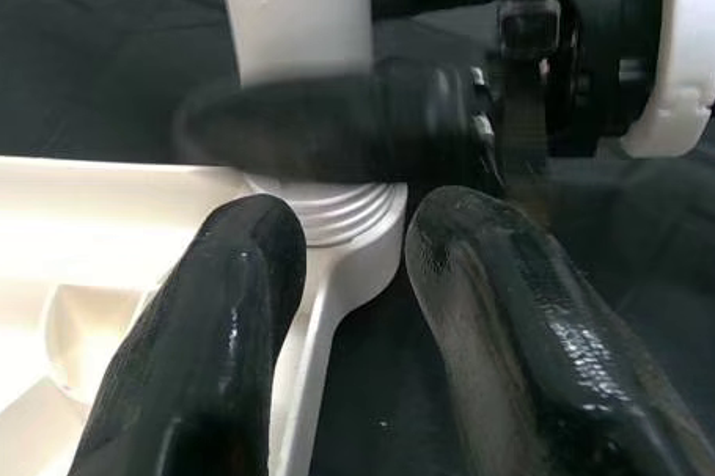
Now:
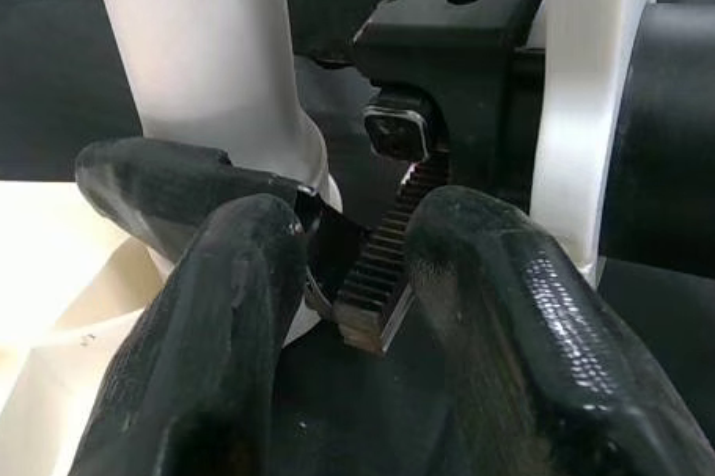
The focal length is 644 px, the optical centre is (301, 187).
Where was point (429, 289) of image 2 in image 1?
on the gripper
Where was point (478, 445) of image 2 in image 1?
on the gripper
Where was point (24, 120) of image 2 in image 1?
[142, 136]
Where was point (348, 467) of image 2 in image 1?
[424, 463]
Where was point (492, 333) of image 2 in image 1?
on the gripper
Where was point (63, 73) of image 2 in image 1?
[176, 96]
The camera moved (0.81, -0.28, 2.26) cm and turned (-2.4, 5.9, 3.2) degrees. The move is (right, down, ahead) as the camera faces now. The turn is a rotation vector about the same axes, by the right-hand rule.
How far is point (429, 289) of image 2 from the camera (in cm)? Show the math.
Match in image 1: it moves with the camera, so can't triangulate
Estimated depth ~ 8.9 cm
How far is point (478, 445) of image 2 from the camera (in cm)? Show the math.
Match in image 1: it moves with the camera, so can't triangulate
Estimated depth ~ 7.0 cm
